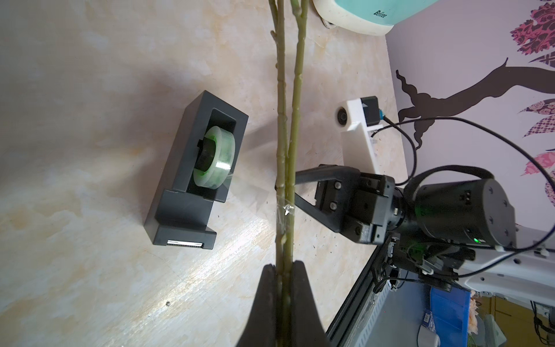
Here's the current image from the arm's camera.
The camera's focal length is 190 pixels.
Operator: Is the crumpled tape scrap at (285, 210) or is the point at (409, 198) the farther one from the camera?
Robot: Of the pair the crumpled tape scrap at (285, 210) and the point at (409, 198), the one farther out is the point at (409, 198).
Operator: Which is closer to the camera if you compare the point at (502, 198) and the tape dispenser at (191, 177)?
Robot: Between the tape dispenser at (191, 177) and the point at (502, 198), the nearer to the camera turns out to be the tape dispenser at (191, 177).
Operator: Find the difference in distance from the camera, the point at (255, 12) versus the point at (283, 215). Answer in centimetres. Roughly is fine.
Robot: The depth gap between the point at (283, 215) and the farther point at (255, 12) is 17cm.
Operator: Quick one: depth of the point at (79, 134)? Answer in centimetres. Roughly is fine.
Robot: In this image, the depth of the point at (79, 134) is roughly 15cm.
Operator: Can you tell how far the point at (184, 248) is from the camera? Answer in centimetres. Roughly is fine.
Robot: Relative to the camera, the point at (184, 248) sits at a depth of 19cm.
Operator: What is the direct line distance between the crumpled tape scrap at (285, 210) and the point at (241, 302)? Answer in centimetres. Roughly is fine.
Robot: Going straight from the crumpled tape scrap at (285, 210) to the point at (241, 302) covers 20cm.
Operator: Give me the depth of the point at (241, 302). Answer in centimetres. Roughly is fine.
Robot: The point at (241, 302) appears at a camera distance of 23cm.
